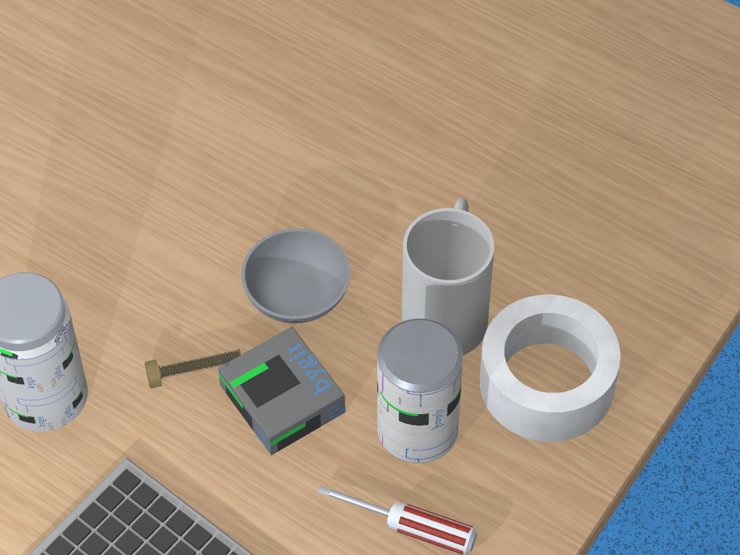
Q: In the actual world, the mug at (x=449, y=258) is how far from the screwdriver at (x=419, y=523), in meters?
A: 0.24 meters
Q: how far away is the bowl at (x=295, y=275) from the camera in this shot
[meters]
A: 1.74 meters
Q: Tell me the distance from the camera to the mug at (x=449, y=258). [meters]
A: 1.70 meters
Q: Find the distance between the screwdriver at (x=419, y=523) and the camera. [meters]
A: 1.59 meters
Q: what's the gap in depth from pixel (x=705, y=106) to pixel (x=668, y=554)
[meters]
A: 0.70 meters
